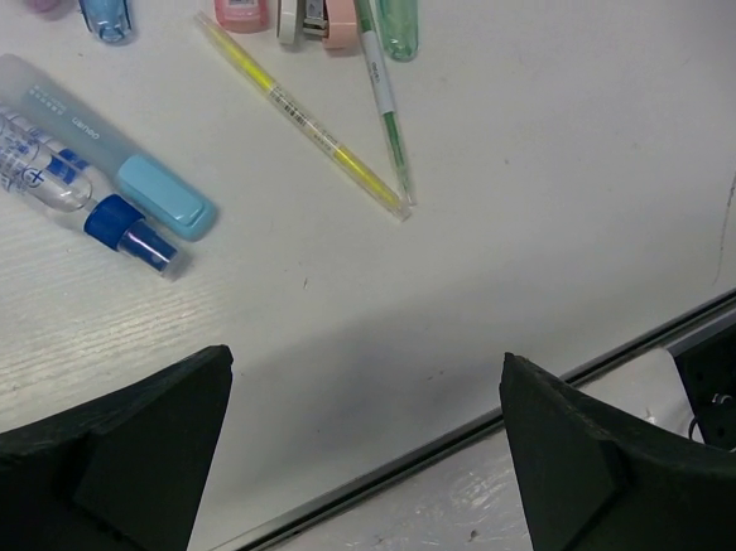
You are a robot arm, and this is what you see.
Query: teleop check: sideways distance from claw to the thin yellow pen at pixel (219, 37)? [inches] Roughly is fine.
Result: Left: 3 inches
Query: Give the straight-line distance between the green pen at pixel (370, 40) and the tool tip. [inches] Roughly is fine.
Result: 8 inches
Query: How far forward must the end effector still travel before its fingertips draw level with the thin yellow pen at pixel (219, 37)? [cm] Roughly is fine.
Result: 19 centimeters
